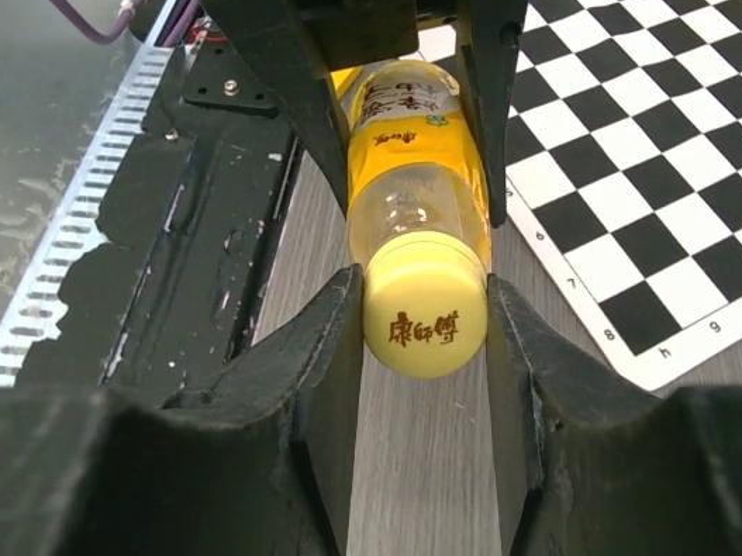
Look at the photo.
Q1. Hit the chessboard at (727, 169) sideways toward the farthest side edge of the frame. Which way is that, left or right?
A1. Left.

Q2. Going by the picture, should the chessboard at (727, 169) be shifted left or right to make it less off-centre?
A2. Left.

